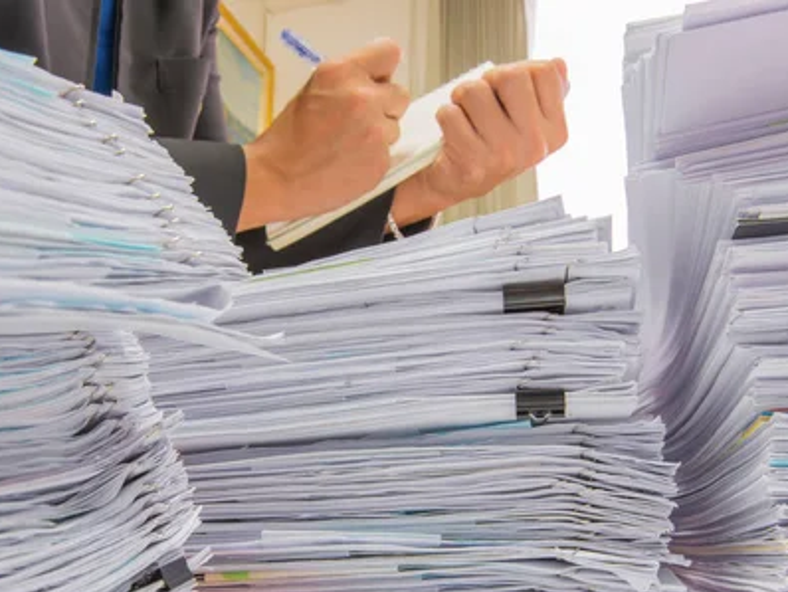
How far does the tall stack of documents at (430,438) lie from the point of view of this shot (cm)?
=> 66.4 cm
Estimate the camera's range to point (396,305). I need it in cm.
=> 67.2 cm
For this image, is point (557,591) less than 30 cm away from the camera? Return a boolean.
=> false
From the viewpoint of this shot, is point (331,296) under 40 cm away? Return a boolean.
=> false
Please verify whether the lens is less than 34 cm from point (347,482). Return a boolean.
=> false
